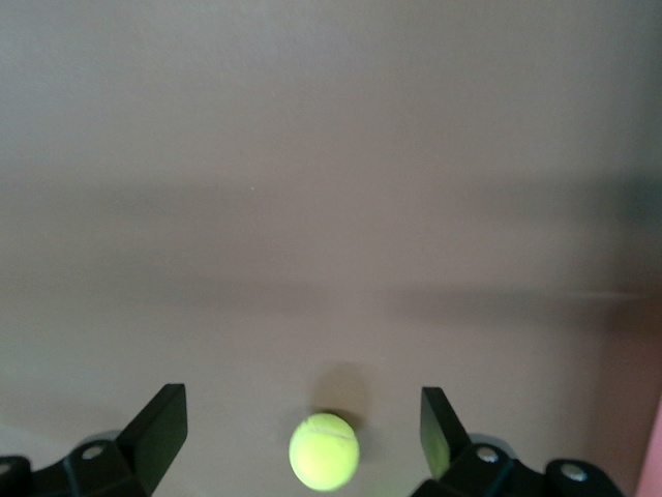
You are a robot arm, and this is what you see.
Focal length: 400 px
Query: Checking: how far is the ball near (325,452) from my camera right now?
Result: From where the picture was taken, the ball near (325,452) is about 36.8 cm away.
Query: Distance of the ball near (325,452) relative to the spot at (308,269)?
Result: The distance from the spot at (308,269) to the ball near (325,452) is 17.1 cm.
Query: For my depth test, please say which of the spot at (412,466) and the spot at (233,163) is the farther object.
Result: Of the spot at (412,466) and the spot at (233,163), the one with the larger depth is the spot at (412,466).
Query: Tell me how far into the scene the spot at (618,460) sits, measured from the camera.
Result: The z-distance from the camera to the spot at (618,460) is 36.5 cm.
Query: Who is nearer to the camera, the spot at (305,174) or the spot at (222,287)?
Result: In the depth comparison of the spot at (305,174) and the spot at (222,287), the closer one is the spot at (305,174).
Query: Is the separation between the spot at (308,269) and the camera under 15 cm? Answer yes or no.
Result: No.
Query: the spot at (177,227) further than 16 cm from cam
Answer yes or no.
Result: Yes.
